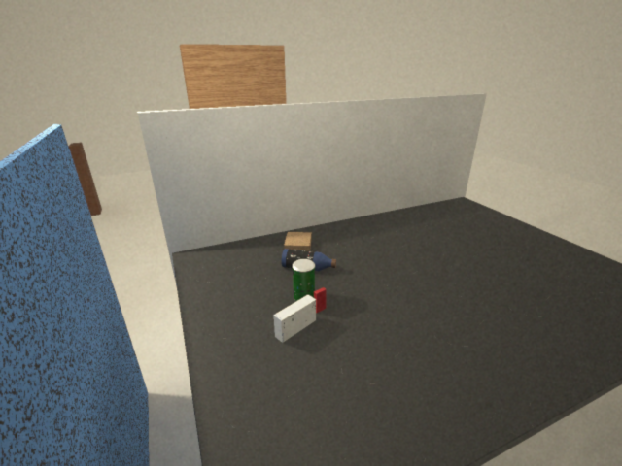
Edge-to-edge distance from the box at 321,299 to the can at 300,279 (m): 0.037
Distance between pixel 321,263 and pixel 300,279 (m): 0.181
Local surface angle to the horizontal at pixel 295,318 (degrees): 89
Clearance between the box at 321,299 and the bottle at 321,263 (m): 0.169
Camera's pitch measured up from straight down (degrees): 63
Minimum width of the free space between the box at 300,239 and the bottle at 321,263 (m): 0.056
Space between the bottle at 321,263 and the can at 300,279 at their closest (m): 0.099
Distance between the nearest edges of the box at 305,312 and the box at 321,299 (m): 0.024
